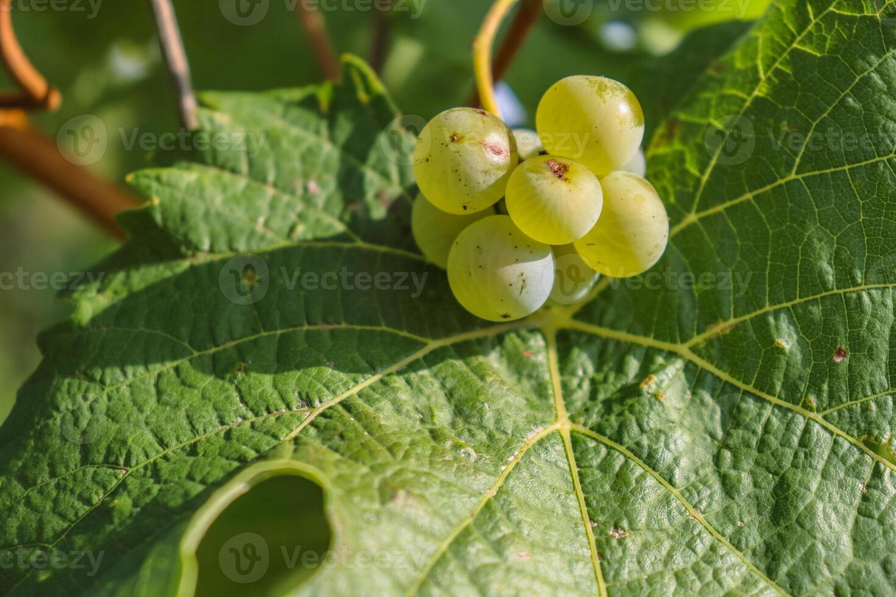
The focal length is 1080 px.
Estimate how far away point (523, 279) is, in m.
0.14
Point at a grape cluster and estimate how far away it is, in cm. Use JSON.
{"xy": [539, 200], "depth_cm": 14.1}
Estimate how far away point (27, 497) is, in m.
0.14
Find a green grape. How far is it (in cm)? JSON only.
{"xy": [464, 160], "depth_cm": 14.3}
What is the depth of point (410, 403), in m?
0.15
